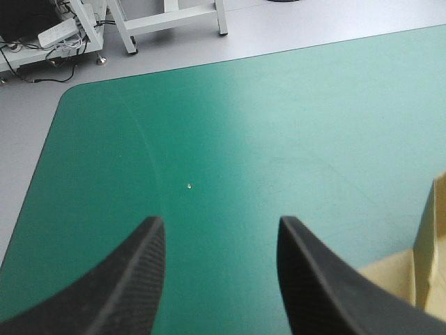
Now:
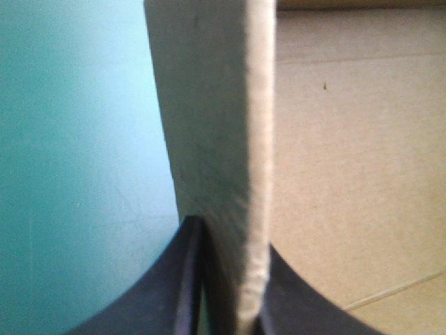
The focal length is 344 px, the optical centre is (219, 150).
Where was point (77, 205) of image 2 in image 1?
[342, 212]
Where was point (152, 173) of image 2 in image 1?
[401, 187]
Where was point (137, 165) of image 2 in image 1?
[385, 180]
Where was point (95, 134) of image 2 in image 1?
[340, 157]
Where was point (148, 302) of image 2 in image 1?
on the gripper
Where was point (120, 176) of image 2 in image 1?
[372, 189]
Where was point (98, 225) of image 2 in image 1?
[365, 229]
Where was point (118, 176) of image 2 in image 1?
[370, 190]
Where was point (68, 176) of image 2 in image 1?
[328, 189]
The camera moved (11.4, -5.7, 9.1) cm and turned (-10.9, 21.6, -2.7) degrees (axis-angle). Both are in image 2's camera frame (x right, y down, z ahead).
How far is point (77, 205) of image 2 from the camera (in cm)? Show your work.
In image 1: (342, 212)
Lens distortion: small
Corrected for the turn = (342, 212) rotated by (10.9, -21.6, 2.7) degrees = (205, 146)
Shift in x = 205 − 77 = 128 px
Pixels from centre = 205 − 219 = -14 px
Depth = (focal length × move right − pixels from centre × move ahead) / shift = (344 × 11.4 − (-14) × 9.1) / 128 = (3921.6 − (-127.4)) / 128 = 4049 / 128 = 31.6 cm
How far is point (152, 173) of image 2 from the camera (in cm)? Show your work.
In image 1: (401, 187)
Lens distortion: small
Corrected for the turn = (401, 187) rotated by (10.9, -21.6, 2.7) degrees = (256, 125)
Shift in x = 256 − 152 = 104 px
Pixels from centre = 256 − 219 = 37 px
Depth = (focal length × move right − pixels from centre × move ahead) / shift = (344 × 11.4 − 37 × 9.1) / 104 = (3921.6 − 336.7) / 104 = 3584.9 / 104 = 34.5 cm
